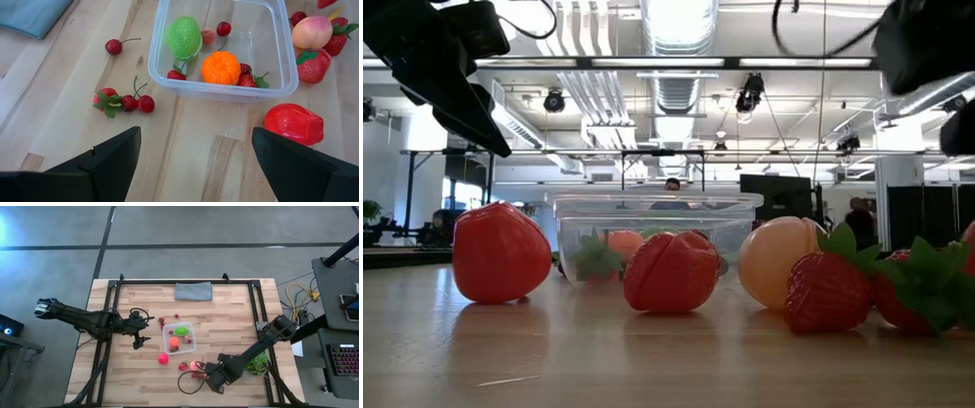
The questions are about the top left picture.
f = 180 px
Prompt: What's the spacing between the jaw tips and the green ball located at <184, 36>?
A) 3 centimetres
B) 9 centimetres
C) 5 centimetres
D) 17 centimetres
Response: D) 17 centimetres

Prompt: Please find the distance between the peach ball located at <312, 31> and the gripper's fingertips.
A) 18 centimetres
B) 28 centimetres
Response: B) 28 centimetres

Prompt: How big is the sideways gap from the hand to the orange ball located at <220, 67>, and which way?
A) 4 centimetres to the right
B) 4 centimetres to the left
Response: A) 4 centimetres to the right

Prompt: Approach-axis distance from fingertips to the orange ball located at <220, 67>, please.
A) 9 centimetres
B) 14 centimetres
C) 5 centimetres
Response: B) 14 centimetres

